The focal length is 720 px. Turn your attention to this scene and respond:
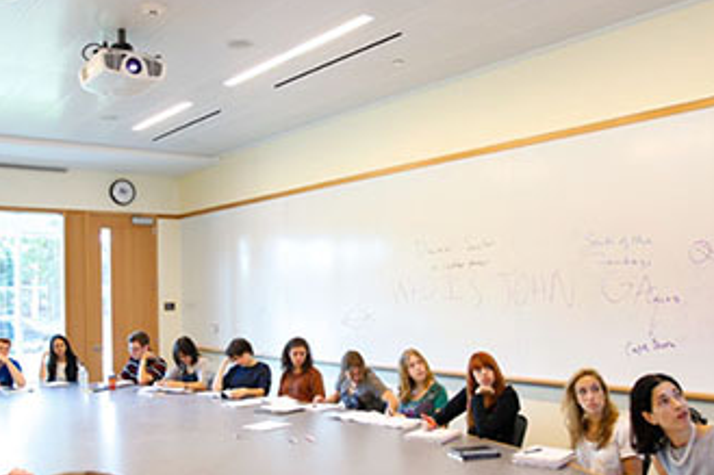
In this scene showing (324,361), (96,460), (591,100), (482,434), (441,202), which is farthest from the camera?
(324,361)

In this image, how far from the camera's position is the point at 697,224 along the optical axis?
439 cm

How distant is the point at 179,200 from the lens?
31.3 ft

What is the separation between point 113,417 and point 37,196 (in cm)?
477

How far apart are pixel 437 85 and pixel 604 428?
11.1 ft

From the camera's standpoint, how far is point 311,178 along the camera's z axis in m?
7.32

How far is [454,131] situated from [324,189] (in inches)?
66.8

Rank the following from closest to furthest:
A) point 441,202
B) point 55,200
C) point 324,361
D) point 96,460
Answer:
point 96,460 < point 441,202 < point 324,361 < point 55,200

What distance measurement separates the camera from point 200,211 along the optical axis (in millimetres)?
9085

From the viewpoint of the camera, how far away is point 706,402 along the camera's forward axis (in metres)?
4.34

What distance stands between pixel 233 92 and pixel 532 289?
2.89 m

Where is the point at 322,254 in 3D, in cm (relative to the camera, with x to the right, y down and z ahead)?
(-37, 18, 711)

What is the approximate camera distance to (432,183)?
235 inches

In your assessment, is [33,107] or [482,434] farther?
[33,107]

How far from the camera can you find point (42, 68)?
5110mm

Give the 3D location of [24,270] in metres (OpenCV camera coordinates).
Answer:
(-3.99, 0.40, 8.30)

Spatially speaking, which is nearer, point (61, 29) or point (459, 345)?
point (61, 29)

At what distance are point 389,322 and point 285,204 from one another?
1.98m

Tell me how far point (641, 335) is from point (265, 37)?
307 cm

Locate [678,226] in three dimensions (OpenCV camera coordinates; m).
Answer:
(1.91, -0.06, 4.48)

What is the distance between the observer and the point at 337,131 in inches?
277

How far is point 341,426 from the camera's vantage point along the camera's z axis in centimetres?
415
